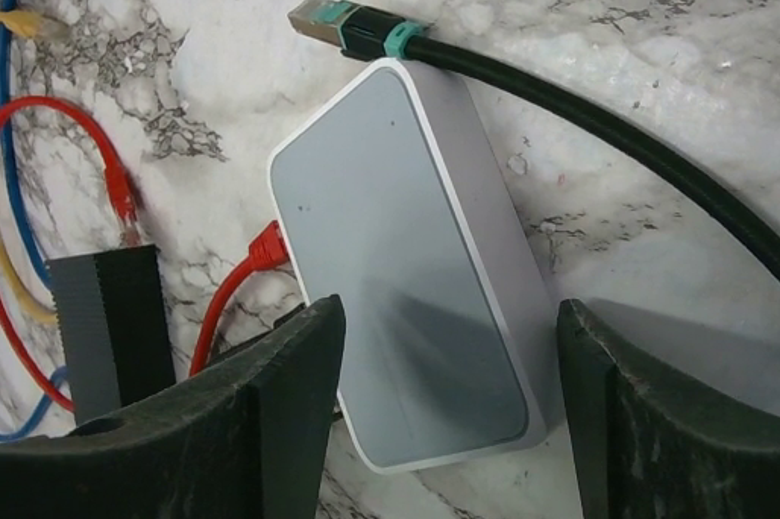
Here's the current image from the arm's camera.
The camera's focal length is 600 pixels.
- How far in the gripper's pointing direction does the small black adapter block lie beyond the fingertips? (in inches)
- 3 inches.
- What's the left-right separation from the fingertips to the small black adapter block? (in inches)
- 6 inches left.
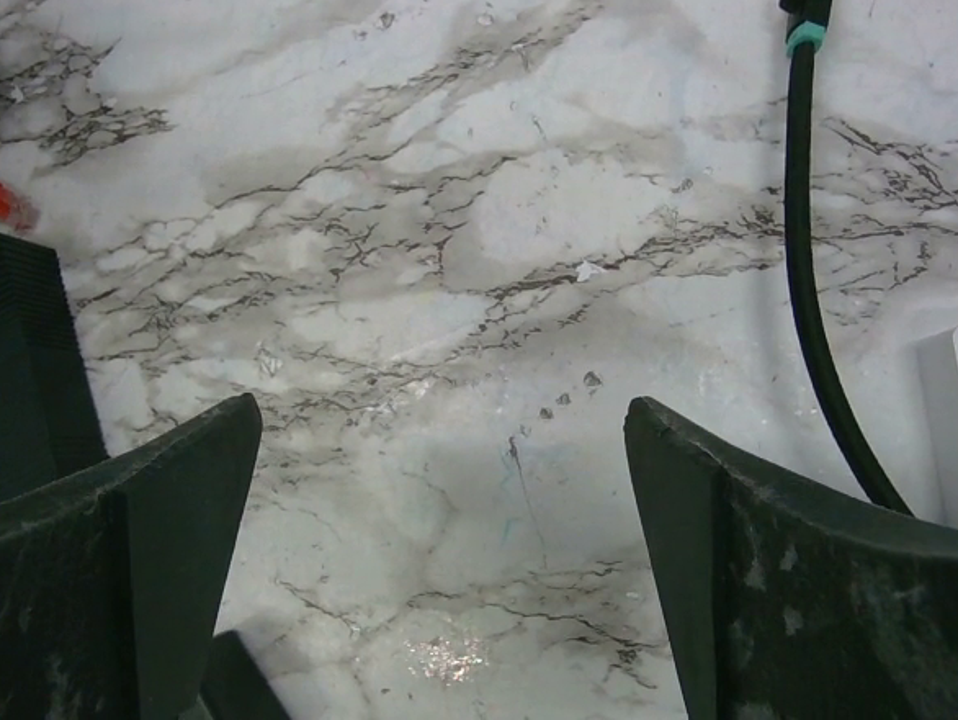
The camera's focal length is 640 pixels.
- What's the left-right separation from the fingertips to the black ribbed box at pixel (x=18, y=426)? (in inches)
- 6 inches left.
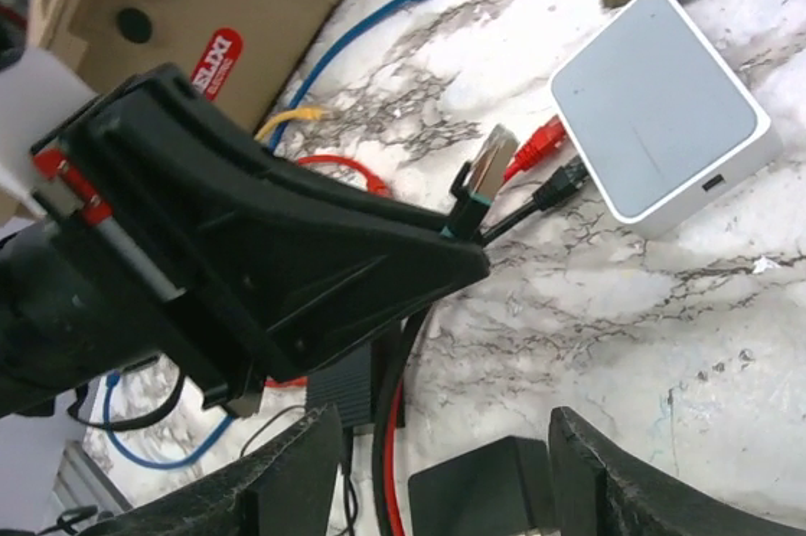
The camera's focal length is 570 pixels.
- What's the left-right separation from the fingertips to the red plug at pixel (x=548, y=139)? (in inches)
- 2 inches right.
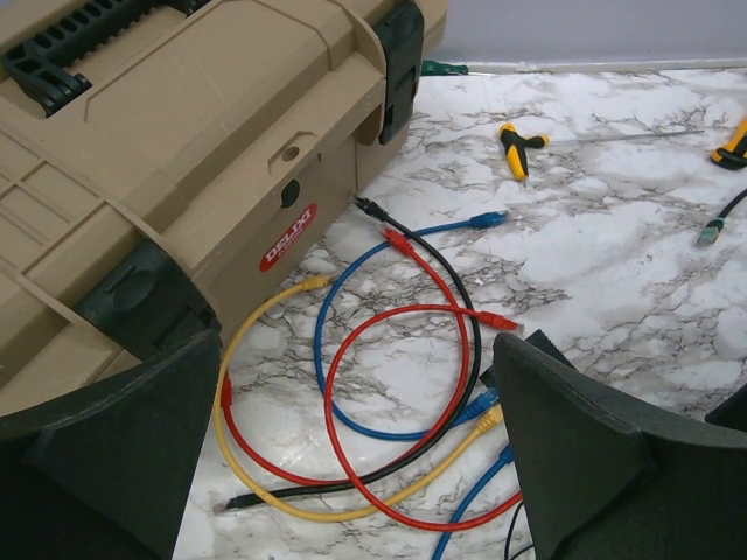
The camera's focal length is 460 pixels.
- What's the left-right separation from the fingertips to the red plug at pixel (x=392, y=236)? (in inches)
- 1 inch right.
